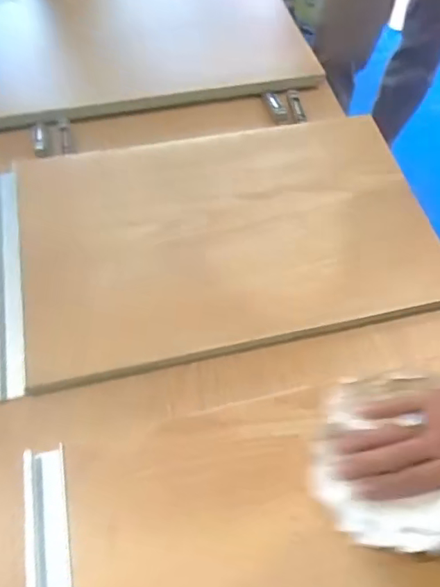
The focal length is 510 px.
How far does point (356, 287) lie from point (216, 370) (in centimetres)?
19.7

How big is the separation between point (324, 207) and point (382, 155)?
13.3 centimetres

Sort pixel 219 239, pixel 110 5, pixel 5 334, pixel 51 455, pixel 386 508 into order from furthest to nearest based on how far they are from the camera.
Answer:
pixel 110 5 → pixel 219 239 → pixel 5 334 → pixel 51 455 → pixel 386 508

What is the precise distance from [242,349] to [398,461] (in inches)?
7.73

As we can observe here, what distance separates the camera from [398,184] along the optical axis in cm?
67.7

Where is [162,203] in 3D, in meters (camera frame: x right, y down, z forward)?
(-0.072, -0.115, 0.647)

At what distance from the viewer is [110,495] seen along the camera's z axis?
463mm

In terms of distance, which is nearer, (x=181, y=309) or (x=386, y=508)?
(x=386, y=508)

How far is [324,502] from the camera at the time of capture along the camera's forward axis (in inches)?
18.11

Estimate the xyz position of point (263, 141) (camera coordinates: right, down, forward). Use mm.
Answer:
(61, -213, 705)

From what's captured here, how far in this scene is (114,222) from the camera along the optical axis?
63.1 centimetres

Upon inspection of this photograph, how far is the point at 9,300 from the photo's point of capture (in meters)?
0.573

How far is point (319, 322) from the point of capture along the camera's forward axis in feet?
1.892

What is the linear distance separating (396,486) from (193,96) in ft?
2.000

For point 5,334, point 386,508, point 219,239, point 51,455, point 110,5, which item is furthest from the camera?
point 110,5

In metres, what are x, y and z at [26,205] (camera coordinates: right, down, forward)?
(-0.237, -0.109, 0.631)

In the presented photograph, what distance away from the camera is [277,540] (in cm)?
44.8

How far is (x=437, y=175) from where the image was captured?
5.159 feet

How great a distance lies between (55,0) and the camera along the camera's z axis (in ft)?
3.157

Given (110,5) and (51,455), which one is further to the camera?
(110,5)

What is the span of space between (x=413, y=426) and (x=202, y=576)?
232mm

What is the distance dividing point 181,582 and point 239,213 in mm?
412

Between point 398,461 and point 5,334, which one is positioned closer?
point 398,461
